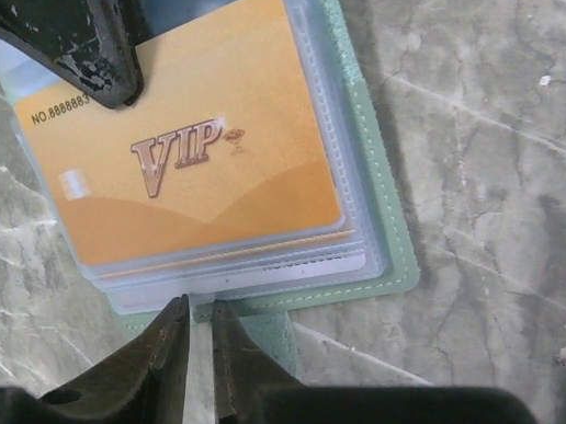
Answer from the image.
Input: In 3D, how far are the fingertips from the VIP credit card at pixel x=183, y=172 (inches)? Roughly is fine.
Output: Approx. 2 in
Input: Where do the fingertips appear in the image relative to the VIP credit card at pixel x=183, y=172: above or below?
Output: Below
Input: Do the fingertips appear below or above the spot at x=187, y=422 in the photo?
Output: Above
